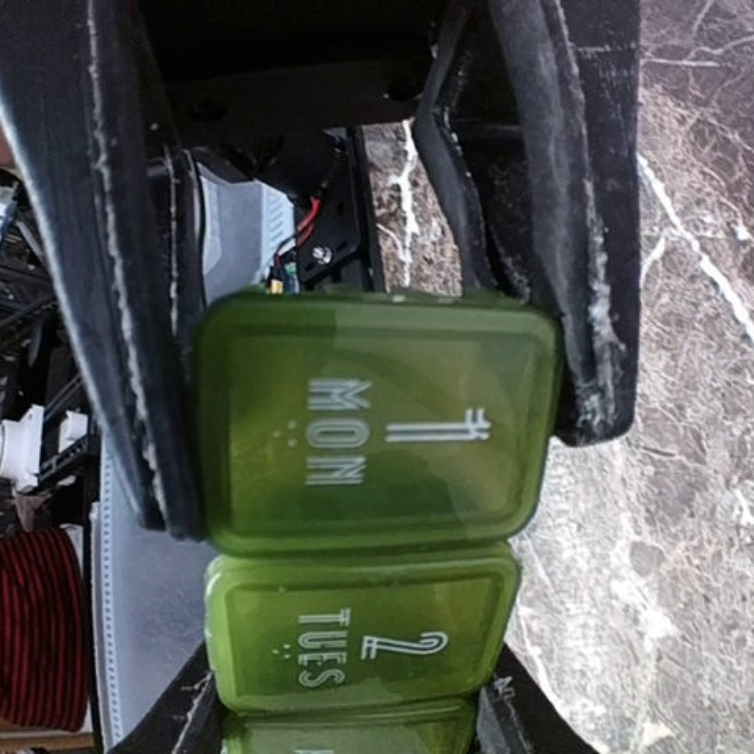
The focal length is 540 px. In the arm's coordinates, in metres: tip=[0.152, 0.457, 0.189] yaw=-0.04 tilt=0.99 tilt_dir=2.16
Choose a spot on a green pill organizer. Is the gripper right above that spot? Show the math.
Green pill organizer: at (374, 423)
Going straight down, the gripper lands at: (609, 573)
Error right in the image: about 0.037 m, ignoring height (the point only appears left of the landing spot because of the viewpoint)
Error up in the image: about 0.034 m
Image right, in the arm's axes = (cos(yaw), sin(yaw)) = (cos(-0.04), sin(-0.04)) = (0.999, -0.040)
Image up, in the arm's axes = (-sin(yaw), cos(yaw)) = (0.040, 0.999)
Move = error right * image right + error up * image up = 0.037 * (0.999, -0.040) + 0.034 * (0.040, 0.999) = (0.038, 0.032) m
Target = tip + move = (0.152, 0.457) + (0.038, 0.032) = (0.190, 0.489) m
Length of the move = sqrt(0.038^2 + 0.032^2) = 0.050 m
Lined up (within 0.02 m)? 0.050 >= 0.02, so no
